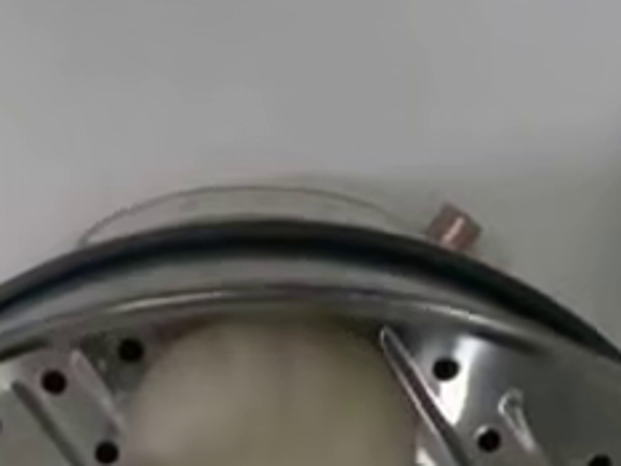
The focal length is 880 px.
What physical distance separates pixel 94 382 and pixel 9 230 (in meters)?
0.155

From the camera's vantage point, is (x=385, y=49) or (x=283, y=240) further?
(x=385, y=49)

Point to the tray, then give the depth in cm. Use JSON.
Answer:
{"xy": [1, 435], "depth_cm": 23.4}

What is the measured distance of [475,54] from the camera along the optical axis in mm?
381

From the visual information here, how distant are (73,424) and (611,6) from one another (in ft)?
0.930

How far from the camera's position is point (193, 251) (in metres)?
0.200

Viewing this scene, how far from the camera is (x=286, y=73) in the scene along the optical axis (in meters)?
0.372

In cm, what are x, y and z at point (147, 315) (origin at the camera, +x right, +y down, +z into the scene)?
(-3.8, 1.9, 19.8)

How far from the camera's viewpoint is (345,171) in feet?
1.253

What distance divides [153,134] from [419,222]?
4.77 inches

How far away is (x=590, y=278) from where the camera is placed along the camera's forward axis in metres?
0.402

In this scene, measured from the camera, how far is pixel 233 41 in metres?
0.367

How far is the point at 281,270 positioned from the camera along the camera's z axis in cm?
18.0

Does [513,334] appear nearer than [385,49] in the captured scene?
Yes

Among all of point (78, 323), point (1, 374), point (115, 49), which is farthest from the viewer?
point (115, 49)

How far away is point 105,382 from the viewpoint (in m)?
0.235

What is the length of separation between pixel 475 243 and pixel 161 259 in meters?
0.212

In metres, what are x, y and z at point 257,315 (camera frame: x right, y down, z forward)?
(-0.014, 0.021, 0.219)
